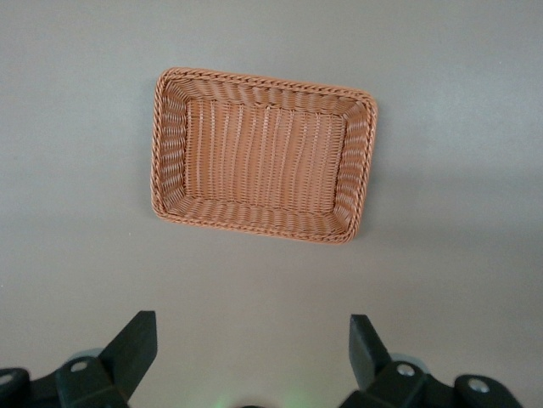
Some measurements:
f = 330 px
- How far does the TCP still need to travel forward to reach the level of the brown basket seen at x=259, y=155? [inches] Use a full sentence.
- Counting only the direction the gripper points, the brown basket seen at x=259, y=155 is ahead of the jaw tips by 16.5 inches.
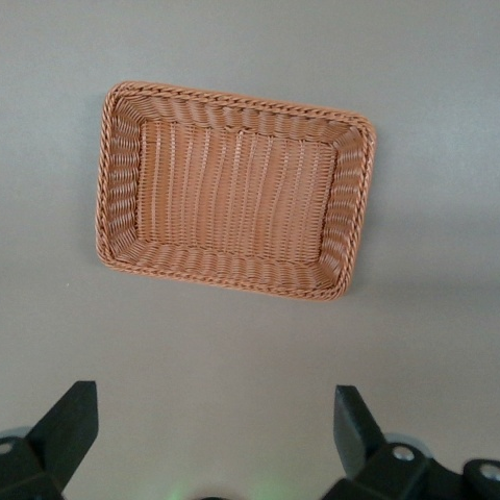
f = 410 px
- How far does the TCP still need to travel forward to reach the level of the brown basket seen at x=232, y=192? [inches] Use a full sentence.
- Counting only the direction the gripper points, the brown basket seen at x=232, y=192 is ahead of the jaw tips by 16.5 inches.
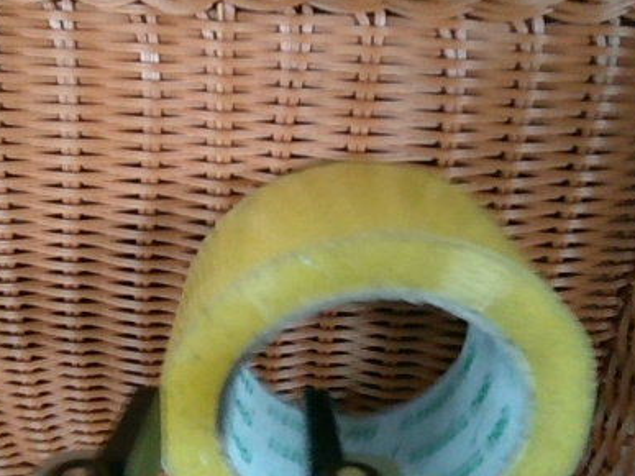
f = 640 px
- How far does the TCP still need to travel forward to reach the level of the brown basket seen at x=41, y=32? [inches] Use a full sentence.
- Counting only the direction the gripper points, the brown basket seen at x=41, y=32 is ahead of the jaw tips by 0.8 inches.
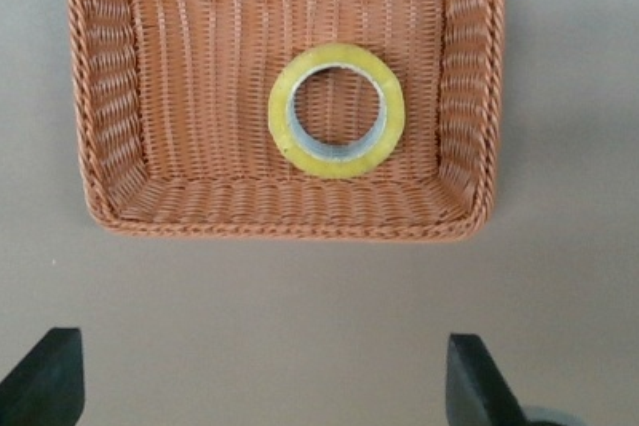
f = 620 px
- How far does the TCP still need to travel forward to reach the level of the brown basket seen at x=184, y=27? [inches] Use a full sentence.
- Counting only the direction the gripper points, the brown basket seen at x=184, y=27 is ahead of the jaw tips by 15.5 inches.
